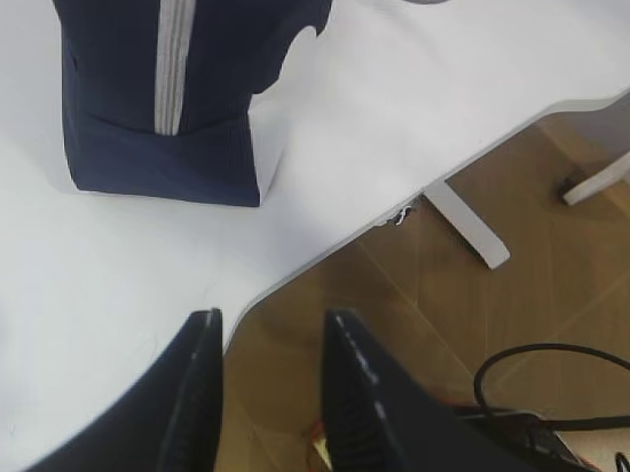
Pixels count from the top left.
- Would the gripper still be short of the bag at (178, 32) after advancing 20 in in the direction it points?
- No
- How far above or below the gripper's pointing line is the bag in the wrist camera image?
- Move 2.1 in up.
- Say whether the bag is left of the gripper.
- Yes
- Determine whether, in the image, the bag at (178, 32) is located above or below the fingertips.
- The bag at (178, 32) appears above the fingertips in the image.
